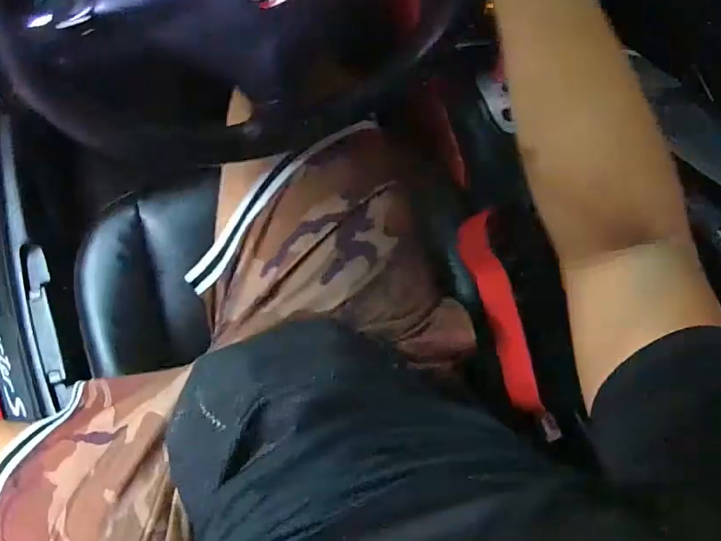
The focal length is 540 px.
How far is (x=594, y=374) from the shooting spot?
298mm

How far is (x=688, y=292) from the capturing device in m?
0.27

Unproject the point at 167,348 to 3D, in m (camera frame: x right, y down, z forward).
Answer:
(-0.223, 0.093, 0.587)

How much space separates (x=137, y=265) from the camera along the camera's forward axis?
1.892 ft

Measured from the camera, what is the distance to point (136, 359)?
22.36 inches

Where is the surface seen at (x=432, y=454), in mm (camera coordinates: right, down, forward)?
(46, 121, 334)

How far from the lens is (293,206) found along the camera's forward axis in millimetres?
489

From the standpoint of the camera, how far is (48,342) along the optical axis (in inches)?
24.24

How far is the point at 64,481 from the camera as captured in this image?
0.42 m

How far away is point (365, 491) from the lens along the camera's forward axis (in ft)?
1.04

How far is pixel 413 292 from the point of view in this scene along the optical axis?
55.2 cm

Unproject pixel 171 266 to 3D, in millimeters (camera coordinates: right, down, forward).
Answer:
(-217, -2, 587)
